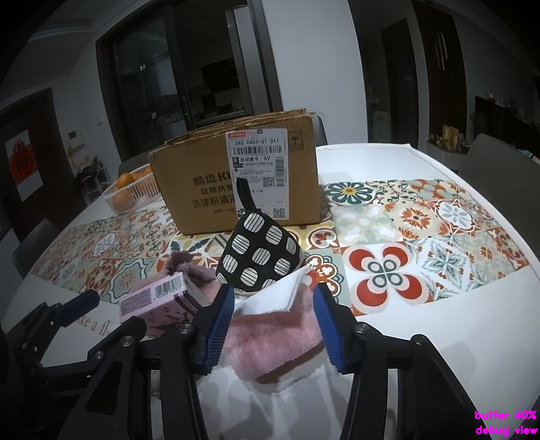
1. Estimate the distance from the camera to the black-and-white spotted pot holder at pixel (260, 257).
0.204 meters.
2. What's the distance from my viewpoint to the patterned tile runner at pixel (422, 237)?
0.232 meters.
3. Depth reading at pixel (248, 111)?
1.490 meters.
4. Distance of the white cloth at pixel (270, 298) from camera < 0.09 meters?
No.
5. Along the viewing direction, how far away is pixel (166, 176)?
0.263 meters.
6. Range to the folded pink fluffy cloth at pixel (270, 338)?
0.126 meters.
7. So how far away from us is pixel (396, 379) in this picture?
0.114 meters.
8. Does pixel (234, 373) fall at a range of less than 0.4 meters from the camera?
Yes.
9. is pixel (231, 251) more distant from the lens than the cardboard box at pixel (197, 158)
No.
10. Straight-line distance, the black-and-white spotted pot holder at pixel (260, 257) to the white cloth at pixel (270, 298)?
0.077 meters.
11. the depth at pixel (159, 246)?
0.321 meters.
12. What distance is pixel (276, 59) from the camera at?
1.015 meters.
